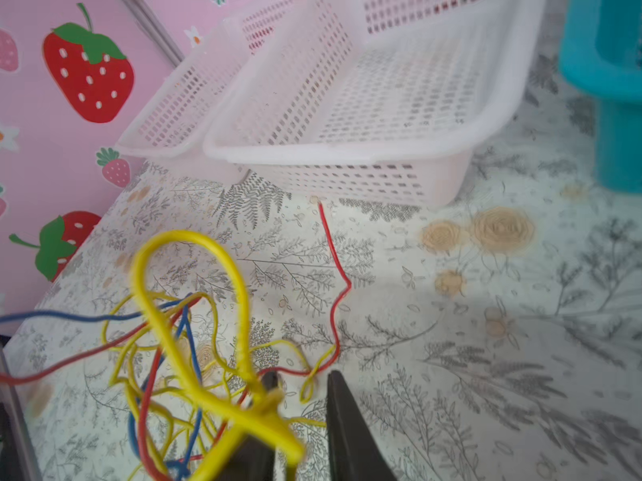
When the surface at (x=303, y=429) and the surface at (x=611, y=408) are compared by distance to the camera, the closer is the surface at (x=611, y=408).
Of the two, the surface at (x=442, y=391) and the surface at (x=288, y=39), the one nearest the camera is the surface at (x=442, y=391).
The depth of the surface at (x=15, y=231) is 50.6 cm.
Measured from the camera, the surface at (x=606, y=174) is 18.4 cm away.
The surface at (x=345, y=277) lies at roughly 24.6 cm from the camera.
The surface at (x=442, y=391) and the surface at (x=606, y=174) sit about 16.6 cm from each other.
